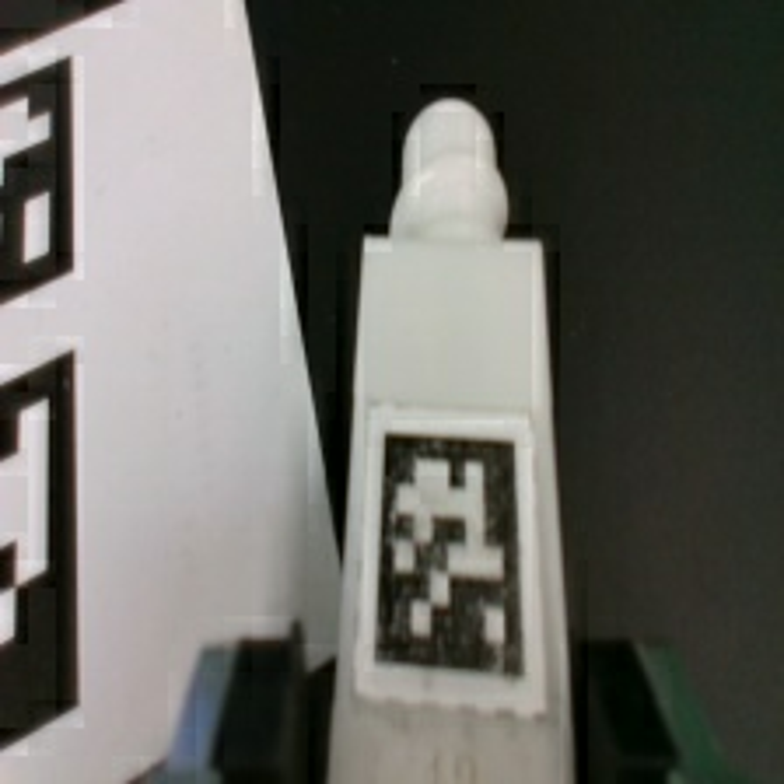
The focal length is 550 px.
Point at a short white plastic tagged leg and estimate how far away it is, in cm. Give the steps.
Position in the image: (449, 421)
Opposite edges: (355, 442), (551, 442)
Size in pixels = 551 - 355 = 196 px
True size: about 2.8 cm
Depth = focal length * true size / size in pixels = 550 * 2.8 / 196 = 7.9 cm
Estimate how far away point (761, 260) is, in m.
0.125
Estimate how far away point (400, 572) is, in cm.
7.4
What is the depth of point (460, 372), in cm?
8.4
